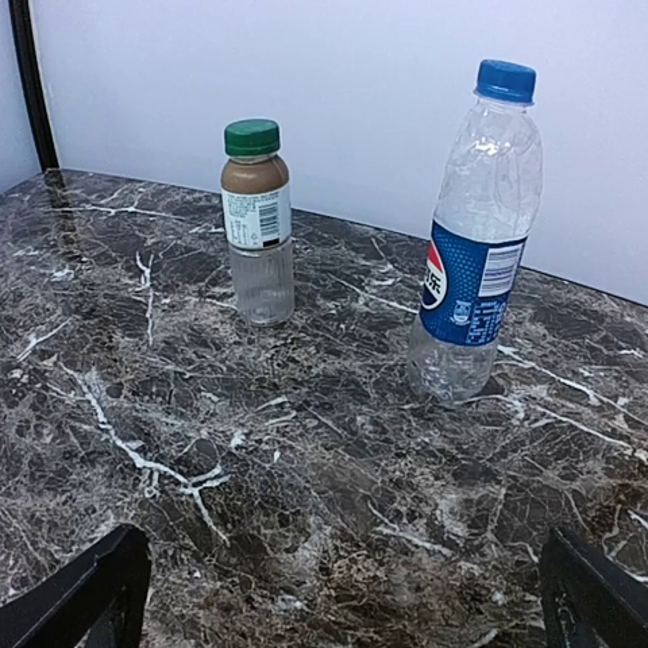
<question>To help a person at the camera spot the blue cap near (506, 81), should I tell them it's right or left of the wide green cap near (249, 135)?</question>
<answer>right</answer>
<question>Which would be the incorrect pick if the instruction was 'take the one on the right in this view', the wide green cap near (249, 135) or the blue cap near (506, 81)?</question>
<answer>the wide green cap</answer>
<question>Suppose a sound pulse were emitted from the camera. Which would it hit later, the wide green cap near (249, 135) or the blue cap near (506, 81)?</question>
<answer>the wide green cap</answer>
<question>Moving straight from the camera at a steady speed, which of the blue cap near (506, 81) or the wide green cap near (249, 135) would be reached sooner?</question>
<answer>the blue cap</answer>
